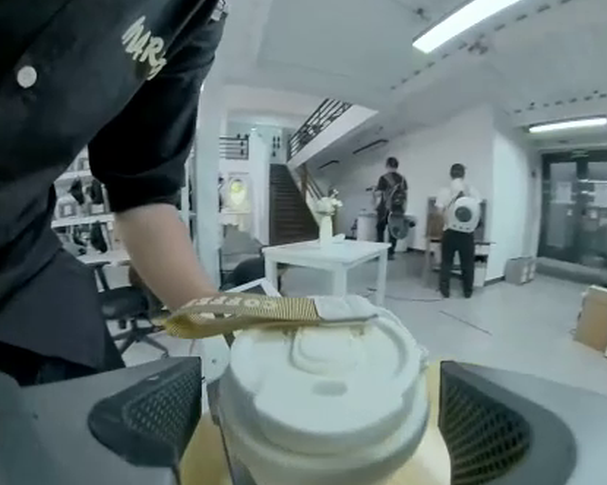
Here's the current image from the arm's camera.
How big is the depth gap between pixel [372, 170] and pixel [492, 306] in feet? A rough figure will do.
10 feet behind.

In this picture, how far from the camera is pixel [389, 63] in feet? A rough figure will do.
Estimated at 7 feet.

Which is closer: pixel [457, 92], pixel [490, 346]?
Pixel [490, 346] is in front.

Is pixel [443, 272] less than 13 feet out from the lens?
yes

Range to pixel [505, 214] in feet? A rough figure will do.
Around 9 feet.

